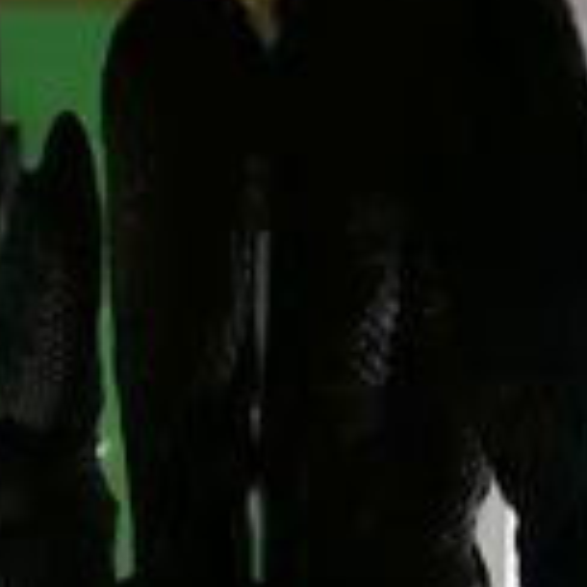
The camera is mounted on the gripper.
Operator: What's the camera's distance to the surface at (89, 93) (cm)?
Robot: 110.9 cm
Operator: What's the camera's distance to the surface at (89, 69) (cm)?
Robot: 110.8 cm
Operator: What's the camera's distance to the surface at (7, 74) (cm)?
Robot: 106.3 cm
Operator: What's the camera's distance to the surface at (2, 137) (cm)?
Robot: 30.6 cm
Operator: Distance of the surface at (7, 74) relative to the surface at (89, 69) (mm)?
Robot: 165 mm
